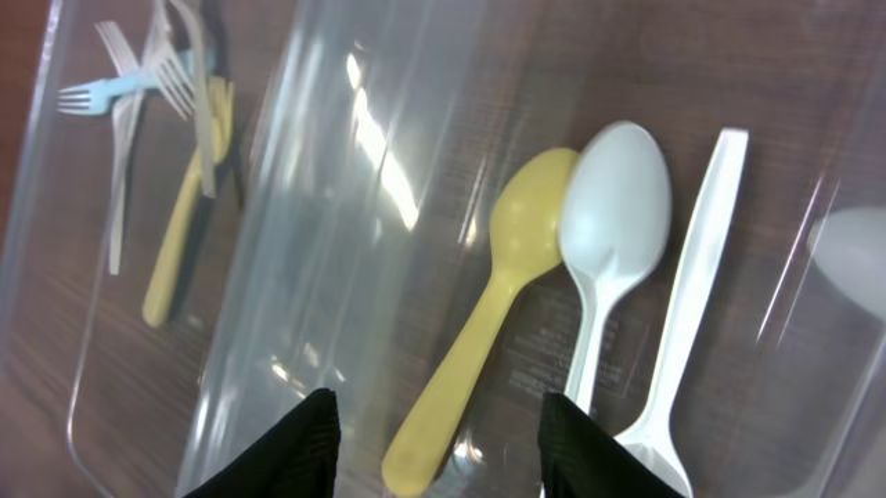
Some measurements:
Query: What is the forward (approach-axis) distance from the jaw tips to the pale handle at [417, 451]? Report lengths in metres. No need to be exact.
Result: 0.07
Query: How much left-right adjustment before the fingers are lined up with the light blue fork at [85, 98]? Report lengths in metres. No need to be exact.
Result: left 0.27
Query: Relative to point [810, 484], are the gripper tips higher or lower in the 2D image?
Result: higher
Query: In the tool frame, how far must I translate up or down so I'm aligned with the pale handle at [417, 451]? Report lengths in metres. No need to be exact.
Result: down 0.09
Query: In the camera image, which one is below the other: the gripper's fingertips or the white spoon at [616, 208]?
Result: the gripper's fingertips
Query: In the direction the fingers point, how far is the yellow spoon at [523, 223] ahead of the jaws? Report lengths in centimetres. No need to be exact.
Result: 9
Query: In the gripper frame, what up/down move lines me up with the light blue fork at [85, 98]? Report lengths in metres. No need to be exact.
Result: up 0.03
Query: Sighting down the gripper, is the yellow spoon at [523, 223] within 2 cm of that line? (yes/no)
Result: no
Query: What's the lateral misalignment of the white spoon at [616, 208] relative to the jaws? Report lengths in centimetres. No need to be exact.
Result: right 6
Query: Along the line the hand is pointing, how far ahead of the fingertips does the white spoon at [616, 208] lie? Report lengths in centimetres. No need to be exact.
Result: 8
